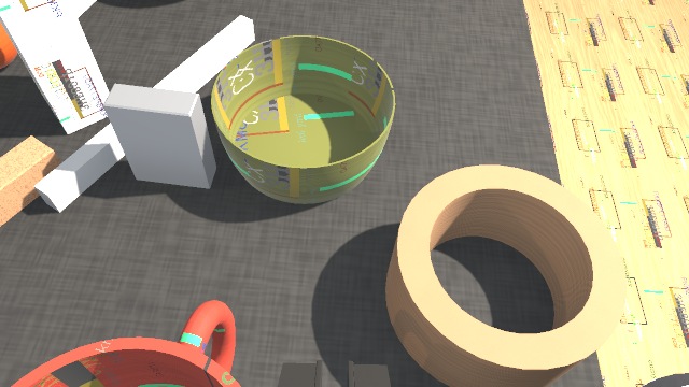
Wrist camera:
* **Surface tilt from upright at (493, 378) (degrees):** 0
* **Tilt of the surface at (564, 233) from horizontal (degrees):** 90
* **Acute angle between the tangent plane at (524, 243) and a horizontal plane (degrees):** 90
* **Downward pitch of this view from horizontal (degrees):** 55
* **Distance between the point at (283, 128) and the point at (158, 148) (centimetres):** 8
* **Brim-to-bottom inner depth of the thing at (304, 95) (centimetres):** 4
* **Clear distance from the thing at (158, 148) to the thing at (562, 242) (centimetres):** 12
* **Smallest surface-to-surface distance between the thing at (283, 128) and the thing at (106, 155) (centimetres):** 4
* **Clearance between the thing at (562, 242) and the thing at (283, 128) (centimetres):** 4
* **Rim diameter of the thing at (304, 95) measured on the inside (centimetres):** 10
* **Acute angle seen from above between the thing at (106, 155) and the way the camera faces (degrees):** 27
